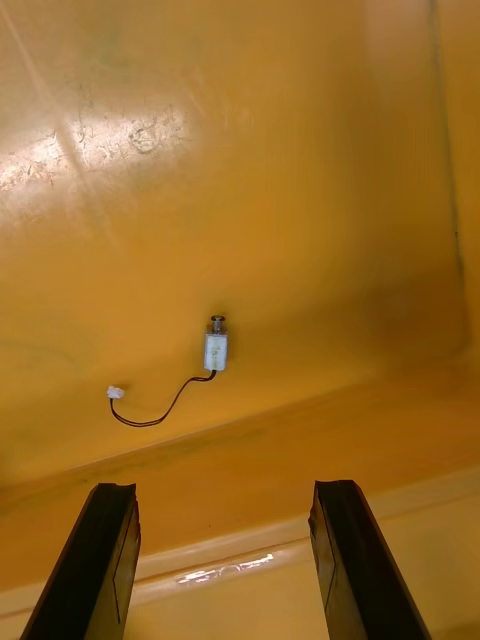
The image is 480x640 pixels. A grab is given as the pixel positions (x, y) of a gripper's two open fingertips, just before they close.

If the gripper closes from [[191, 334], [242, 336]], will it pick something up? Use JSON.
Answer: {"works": true}

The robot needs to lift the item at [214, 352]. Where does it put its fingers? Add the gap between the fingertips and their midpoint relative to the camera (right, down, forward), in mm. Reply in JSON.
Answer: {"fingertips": [[183, 338], [249, 340]], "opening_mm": 34, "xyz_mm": [-7, 15, 200]}

